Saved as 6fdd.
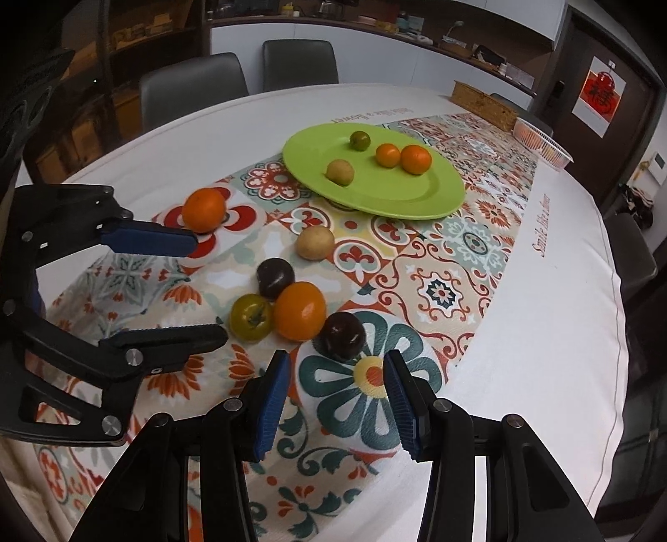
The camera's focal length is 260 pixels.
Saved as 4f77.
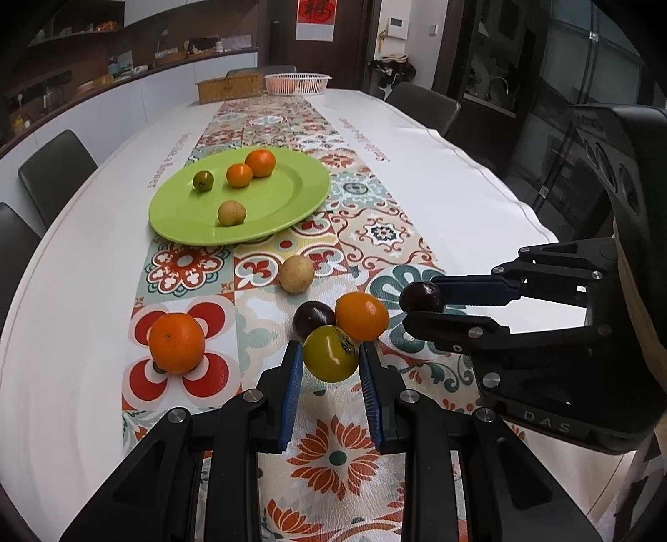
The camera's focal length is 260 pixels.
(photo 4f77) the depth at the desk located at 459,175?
0.394 m
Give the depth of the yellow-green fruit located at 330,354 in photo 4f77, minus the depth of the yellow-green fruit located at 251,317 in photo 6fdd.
-0.029 m
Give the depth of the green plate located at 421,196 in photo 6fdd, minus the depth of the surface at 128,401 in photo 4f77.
0.133 m
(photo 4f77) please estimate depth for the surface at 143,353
0.154 m
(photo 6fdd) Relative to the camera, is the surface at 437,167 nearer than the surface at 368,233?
nope
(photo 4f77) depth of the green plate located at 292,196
0.277 m
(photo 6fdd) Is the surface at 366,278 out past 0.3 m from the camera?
nope
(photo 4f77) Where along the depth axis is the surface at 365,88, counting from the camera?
1.810 m
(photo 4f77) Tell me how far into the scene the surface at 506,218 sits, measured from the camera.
0.324 m
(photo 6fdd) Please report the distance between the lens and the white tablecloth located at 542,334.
0.193 m
